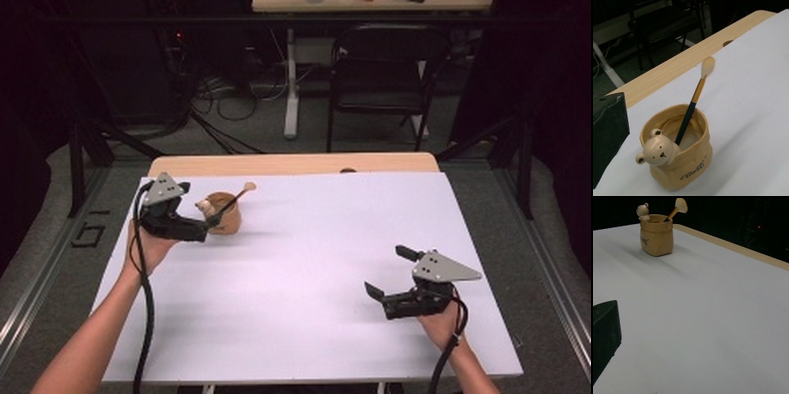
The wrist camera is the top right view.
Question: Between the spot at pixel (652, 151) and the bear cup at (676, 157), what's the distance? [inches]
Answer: about 1.1 inches

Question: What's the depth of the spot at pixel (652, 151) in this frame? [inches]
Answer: about 6.2 inches

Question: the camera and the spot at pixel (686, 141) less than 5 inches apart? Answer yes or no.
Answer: no

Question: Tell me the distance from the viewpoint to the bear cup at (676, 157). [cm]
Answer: about 17.4 centimeters

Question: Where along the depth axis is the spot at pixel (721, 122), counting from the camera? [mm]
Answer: about 284 millimeters

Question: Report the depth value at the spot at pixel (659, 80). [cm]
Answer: about 41.6 centimeters

